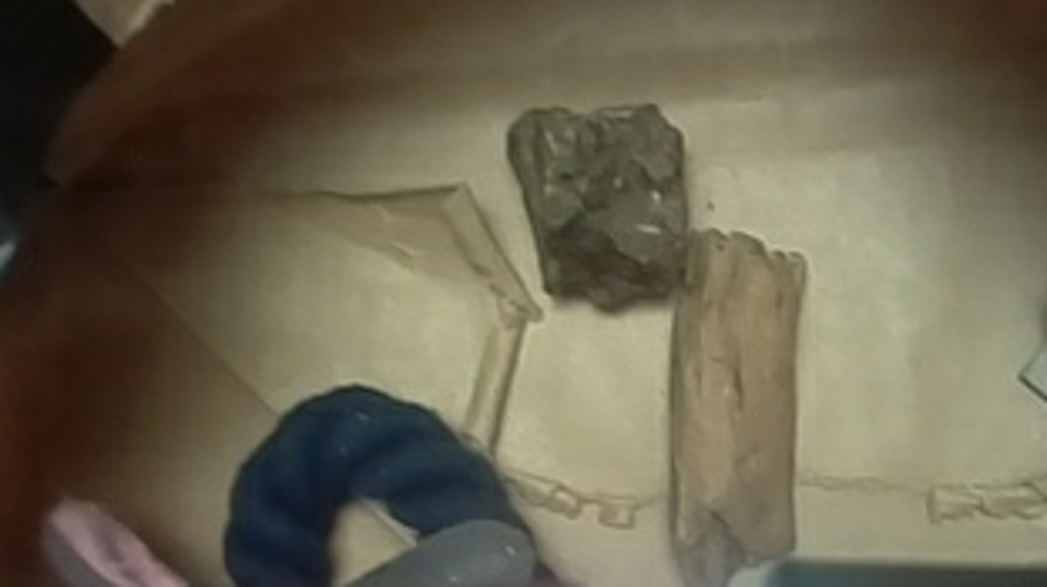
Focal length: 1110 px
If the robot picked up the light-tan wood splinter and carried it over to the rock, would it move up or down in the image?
up

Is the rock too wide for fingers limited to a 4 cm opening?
No

